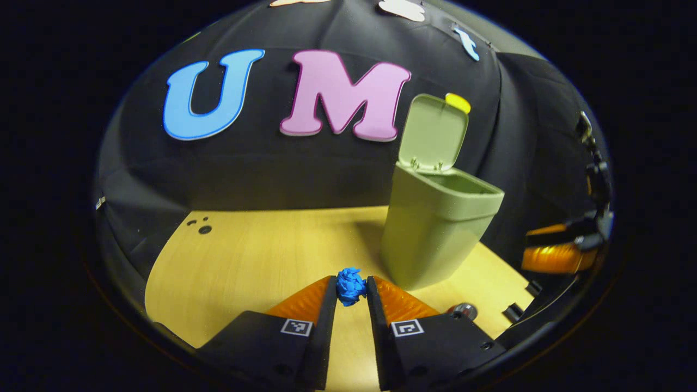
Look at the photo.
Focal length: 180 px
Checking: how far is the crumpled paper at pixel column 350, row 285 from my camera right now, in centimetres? The depth is 12.5 cm.
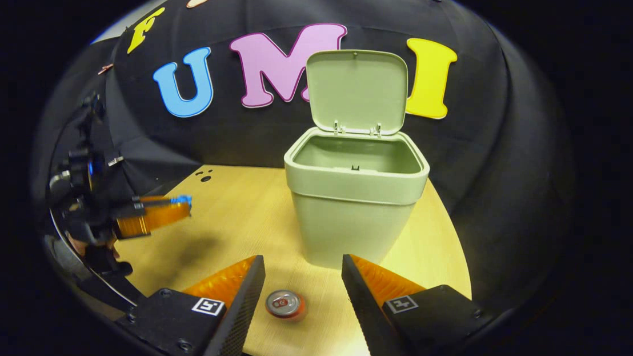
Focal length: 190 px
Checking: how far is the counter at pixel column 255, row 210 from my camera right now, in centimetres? The depth is 53.7 cm.
